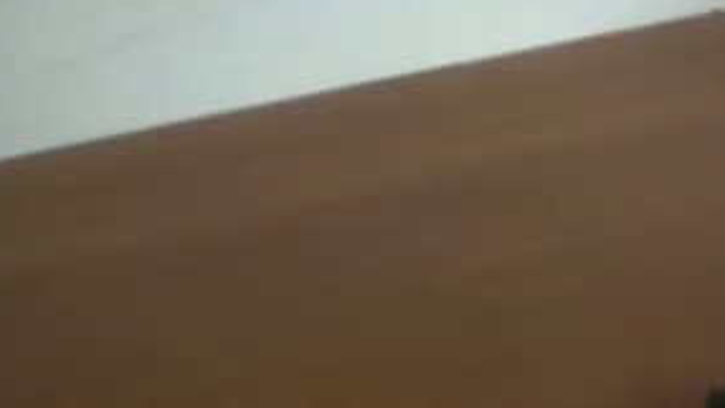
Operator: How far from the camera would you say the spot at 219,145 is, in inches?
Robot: Approx. 24.9 inches
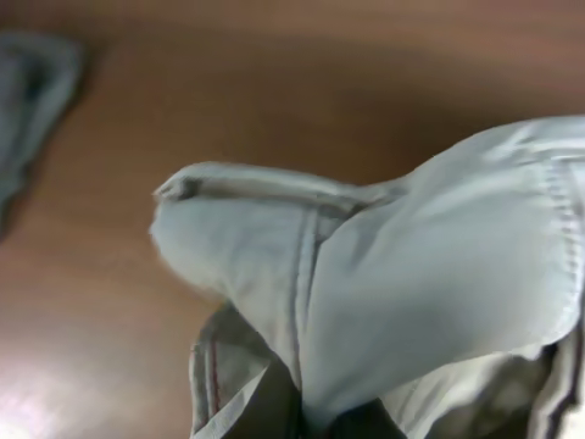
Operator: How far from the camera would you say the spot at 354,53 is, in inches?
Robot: Approx. 17.4 inches
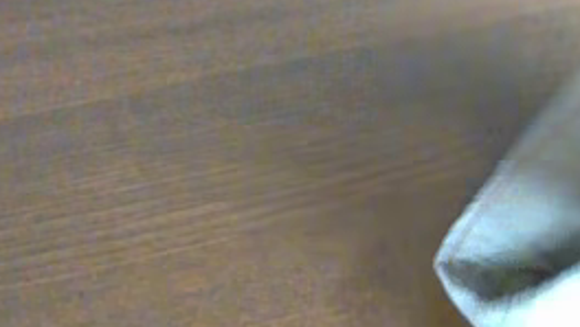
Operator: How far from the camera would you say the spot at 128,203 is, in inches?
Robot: Approx. 15.8 inches
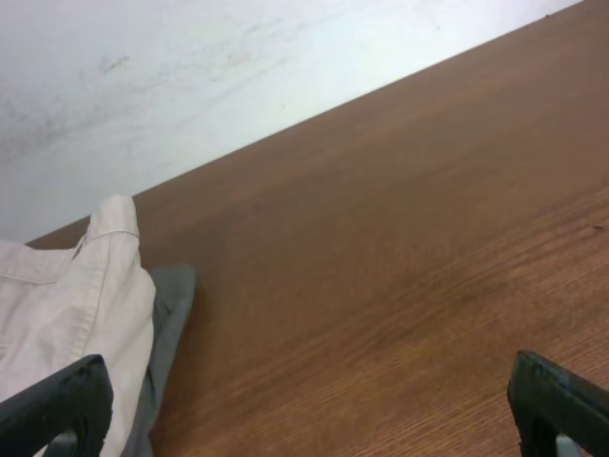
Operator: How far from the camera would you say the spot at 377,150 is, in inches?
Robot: Approx. 19.4 inches
